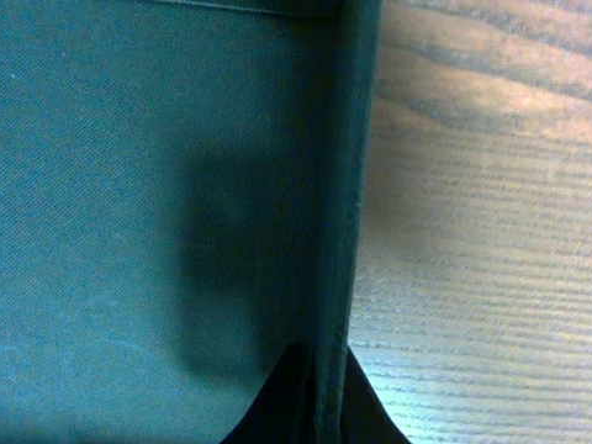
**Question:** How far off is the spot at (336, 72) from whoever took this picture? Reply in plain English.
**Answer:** The depth is 126 millimetres.

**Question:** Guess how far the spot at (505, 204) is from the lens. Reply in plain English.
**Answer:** Estimated at 134 millimetres.

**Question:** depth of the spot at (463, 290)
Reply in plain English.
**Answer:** Roughly 135 millimetres.

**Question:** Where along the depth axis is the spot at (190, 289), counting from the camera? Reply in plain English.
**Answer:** Roughly 130 millimetres from the viewpoint.

